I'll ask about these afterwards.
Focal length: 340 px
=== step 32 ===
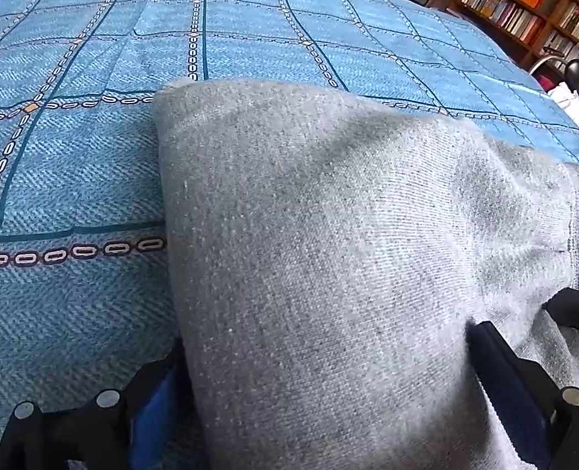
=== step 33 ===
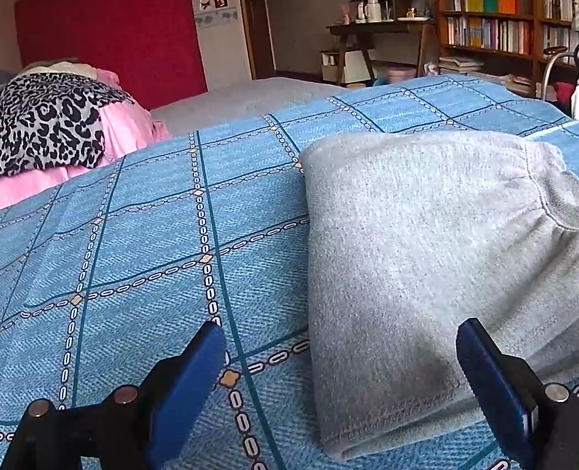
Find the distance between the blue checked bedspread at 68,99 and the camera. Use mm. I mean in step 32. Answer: The camera is separated from the blue checked bedspread at 68,99 by 196 millimetres.
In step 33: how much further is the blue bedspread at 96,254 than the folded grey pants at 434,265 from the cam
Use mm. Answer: Behind the folded grey pants at 434,265, at a greater camera distance, sits the blue bedspread at 96,254, by 152 millimetres.
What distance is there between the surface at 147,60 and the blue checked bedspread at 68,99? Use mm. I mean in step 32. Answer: The actual distance between the surface at 147,60 and the blue checked bedspread at 68,99 is close to 84 millimetres.
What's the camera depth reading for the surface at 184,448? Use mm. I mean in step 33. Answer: The estimated depth of the surface at 184,448 from the camera is 153 millimetres.
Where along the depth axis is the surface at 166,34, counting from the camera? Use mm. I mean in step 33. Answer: The surface at 166,34 has a depth from the camera of 2722 millimetres.
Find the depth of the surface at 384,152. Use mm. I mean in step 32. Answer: Measured from the camera, the surface at 384,152 is 97 millimetres away.
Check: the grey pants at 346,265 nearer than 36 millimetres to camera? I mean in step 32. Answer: No.
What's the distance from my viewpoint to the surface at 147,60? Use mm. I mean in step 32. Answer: The distance between the camera and the surface at 147,60 comes out to 251 millimetres.
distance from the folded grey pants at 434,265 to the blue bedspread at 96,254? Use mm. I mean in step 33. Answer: The vector from the folded grey pants at 434,265 to the blue bedspread at 96,254 has a length of 332 millimetres.
